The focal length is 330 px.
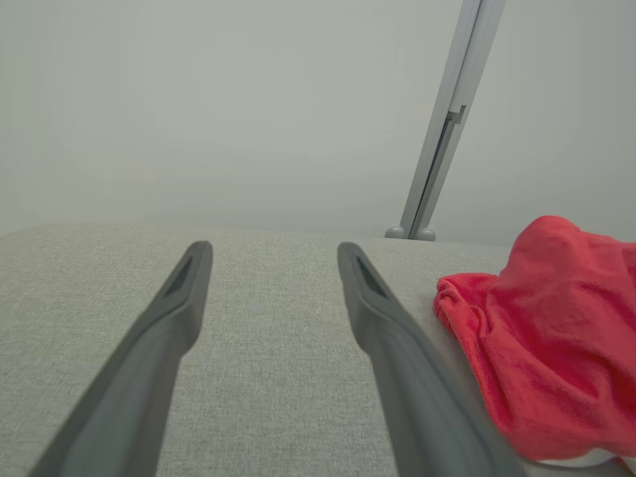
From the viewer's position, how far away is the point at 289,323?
0.269m

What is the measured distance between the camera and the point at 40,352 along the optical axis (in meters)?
0.213

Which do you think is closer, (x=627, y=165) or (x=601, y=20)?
(x=601, y=20)

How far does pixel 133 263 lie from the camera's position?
32.0 cm

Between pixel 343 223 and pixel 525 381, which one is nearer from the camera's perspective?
pixel 525 381

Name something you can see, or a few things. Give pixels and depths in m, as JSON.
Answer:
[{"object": "garment", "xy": [583, 334], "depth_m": 0.200}]

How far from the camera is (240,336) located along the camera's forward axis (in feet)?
0.824

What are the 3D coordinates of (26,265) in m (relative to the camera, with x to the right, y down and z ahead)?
(-0.291, 0.027, 0.300)

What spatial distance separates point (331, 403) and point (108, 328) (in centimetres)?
17.6

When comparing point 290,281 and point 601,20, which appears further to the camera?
point 601,20

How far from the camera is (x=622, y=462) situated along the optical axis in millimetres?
205

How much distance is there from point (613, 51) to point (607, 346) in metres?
0.669

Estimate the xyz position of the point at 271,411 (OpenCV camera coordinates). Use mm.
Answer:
(-29, 107, 204)

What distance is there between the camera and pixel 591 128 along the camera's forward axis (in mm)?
665

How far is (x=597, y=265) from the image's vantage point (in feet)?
0.709

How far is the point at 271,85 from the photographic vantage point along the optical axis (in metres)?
0.581

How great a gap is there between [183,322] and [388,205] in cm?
67.7

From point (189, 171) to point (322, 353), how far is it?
530mm
